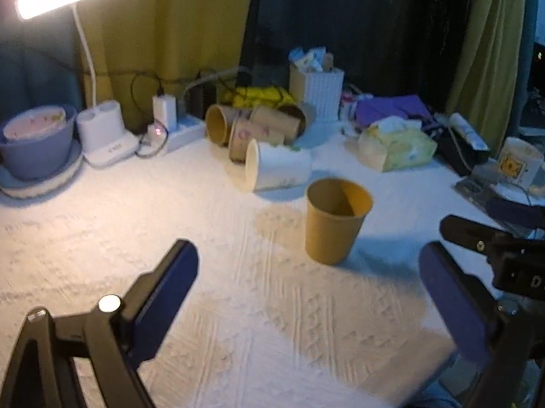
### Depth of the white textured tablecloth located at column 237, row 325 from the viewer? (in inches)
9.2in.

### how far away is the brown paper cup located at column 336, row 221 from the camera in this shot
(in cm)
27.3cm.

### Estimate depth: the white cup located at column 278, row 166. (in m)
0.393m.

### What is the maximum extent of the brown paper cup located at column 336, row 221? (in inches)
3.8in.

